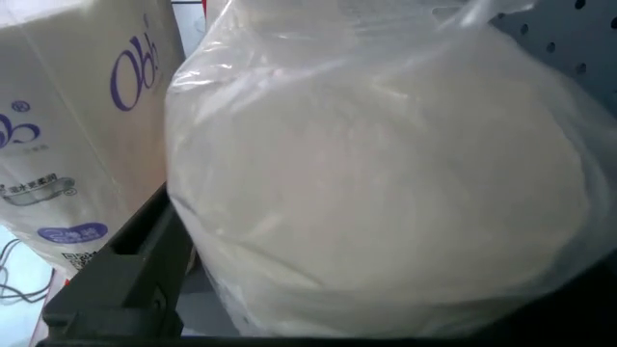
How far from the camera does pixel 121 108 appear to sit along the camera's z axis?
0.373ft

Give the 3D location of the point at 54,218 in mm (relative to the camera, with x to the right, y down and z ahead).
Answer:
(-98, 18, 122)

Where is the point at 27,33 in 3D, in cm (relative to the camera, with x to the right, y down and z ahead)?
(-7.1, -3.5, 8.1)

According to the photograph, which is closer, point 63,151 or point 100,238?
point 63,151

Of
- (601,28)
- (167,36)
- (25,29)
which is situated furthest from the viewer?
(601,28)

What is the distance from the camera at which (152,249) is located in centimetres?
8.1

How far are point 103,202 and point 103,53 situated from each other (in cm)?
5.9

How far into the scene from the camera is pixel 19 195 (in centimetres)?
11.0

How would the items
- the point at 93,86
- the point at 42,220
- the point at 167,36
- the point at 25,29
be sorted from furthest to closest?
the point at 167,36 > the point at 42,220 > the point at 93,86 > the point at 25,29

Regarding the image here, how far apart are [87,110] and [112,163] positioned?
2.5 centimetres

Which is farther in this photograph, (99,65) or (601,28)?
(601,28)

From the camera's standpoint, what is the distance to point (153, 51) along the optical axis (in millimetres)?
133

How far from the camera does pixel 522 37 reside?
0.795 ft

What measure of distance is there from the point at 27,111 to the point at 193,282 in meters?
0.136

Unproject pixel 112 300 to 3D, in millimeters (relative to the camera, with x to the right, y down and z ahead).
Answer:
(-42, 28, 68)

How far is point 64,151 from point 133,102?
29mm

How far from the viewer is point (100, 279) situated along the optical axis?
0.071 meters

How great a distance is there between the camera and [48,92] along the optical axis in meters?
0.091

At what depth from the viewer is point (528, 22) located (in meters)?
0.236

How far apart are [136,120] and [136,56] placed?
0.024 m

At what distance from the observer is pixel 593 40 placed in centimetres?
19.4

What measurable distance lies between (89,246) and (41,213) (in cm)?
2.7

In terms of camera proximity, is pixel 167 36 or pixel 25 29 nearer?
pixel 25 29
